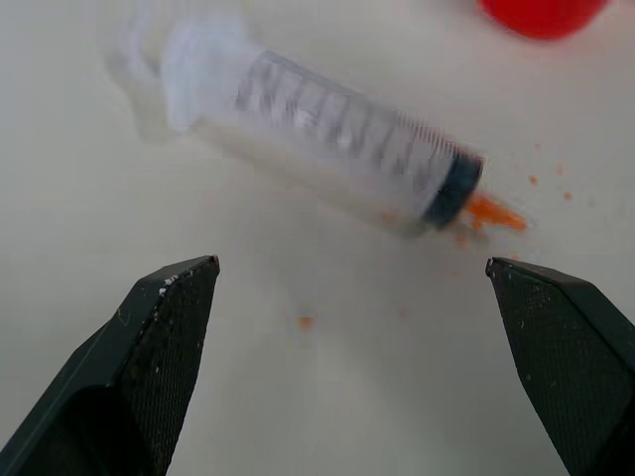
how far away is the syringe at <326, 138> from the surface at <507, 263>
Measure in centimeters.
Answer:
8.6 centimeters
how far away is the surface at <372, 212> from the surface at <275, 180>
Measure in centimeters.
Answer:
4.6 centimeters
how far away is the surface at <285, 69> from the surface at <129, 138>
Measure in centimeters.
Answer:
7.5 centimeters
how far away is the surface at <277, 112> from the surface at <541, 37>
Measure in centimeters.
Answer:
18.6 centimeters
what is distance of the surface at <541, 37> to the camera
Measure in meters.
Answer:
0.233 meters
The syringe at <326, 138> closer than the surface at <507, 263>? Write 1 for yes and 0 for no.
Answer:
0
